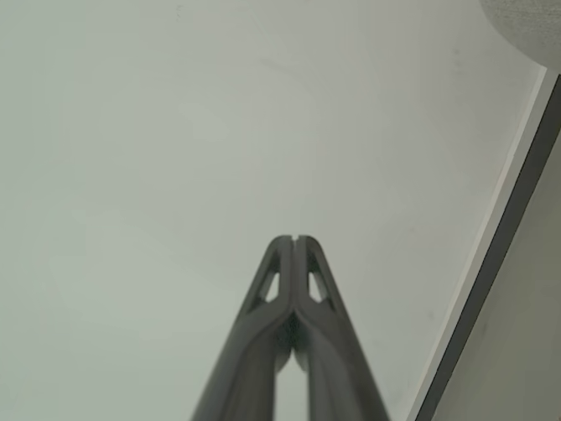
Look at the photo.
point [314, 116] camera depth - 63 cm
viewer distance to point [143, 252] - 73 cm
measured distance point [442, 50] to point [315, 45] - 19 cm
